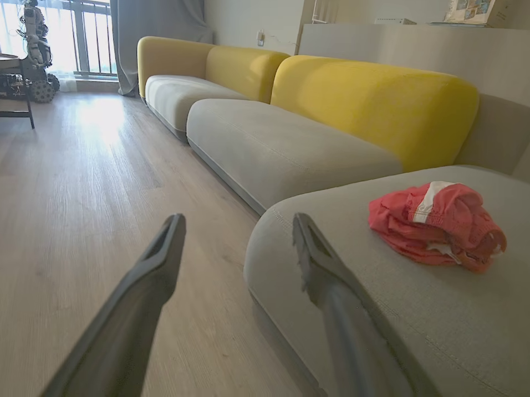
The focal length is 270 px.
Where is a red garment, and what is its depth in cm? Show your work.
Location: (431, 220)
Edges: (431, 264), (445, 182)
Span in pixels = √((445 − 431)² + (264 − 182)²) = 83 px
Actual span ≈ 13.8 cm
Depth = focal length × actual span ÷ span in pixels = 270 × 13.8 ÷ 83 = 44.9 cm
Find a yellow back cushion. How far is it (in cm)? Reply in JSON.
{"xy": [401, 107], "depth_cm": 113.5}
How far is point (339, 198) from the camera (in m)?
0.64
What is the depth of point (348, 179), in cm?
94.6
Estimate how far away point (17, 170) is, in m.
1.34
